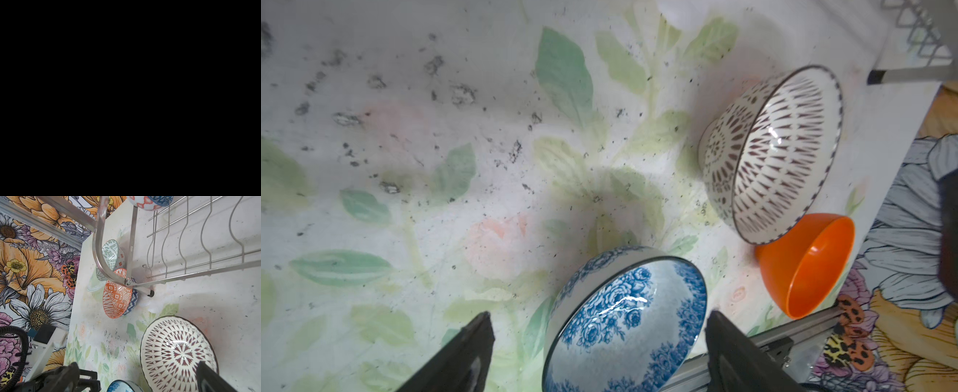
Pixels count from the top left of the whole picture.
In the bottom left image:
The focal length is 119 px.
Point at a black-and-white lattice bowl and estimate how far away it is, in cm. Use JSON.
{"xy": [178, 357], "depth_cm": 20.1}
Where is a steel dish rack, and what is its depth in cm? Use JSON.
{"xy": [97, 242], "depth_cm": 19.0}
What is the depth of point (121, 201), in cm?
48.0
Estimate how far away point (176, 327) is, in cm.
19.5
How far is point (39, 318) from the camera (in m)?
0.61
